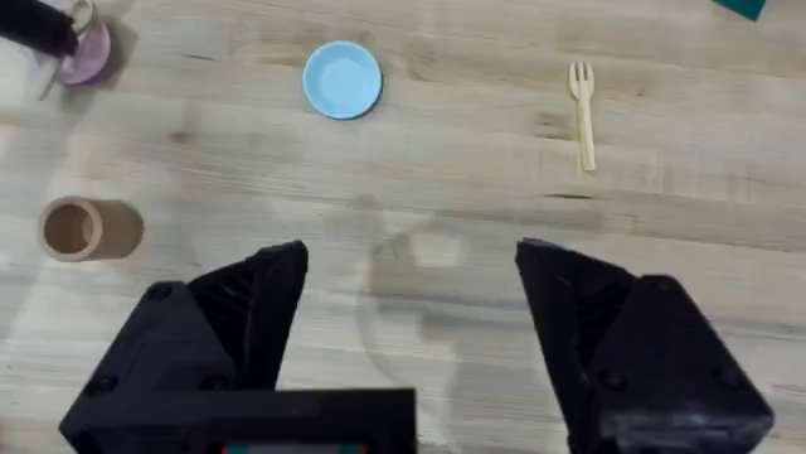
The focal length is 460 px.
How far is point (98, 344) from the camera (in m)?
0.458
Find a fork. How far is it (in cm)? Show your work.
Position in the image: (582, 112)
Edge pixels: (580, 61), (583, 170)
Span in pixels = sqrt((583 - 580)^2 + (170 - 61)^2) = 109 px
Real span: about 11.5 cm
Distance from the camera = focal length * real span / span in pixels = 460 * 11.5 / 109 = 48.5 cm
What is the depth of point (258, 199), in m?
0.468
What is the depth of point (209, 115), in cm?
46.9
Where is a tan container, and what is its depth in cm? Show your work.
Position in the image: (92, 227)
Edge pixels: (91, 198), (91, 260)
Span in pixels = 260 - 198 = 62 px
Real span: about 5.5 cm
Distance from the camera = focal length * real span / span in pixels = 460 * 5.5 / 62 = 40.8 cm
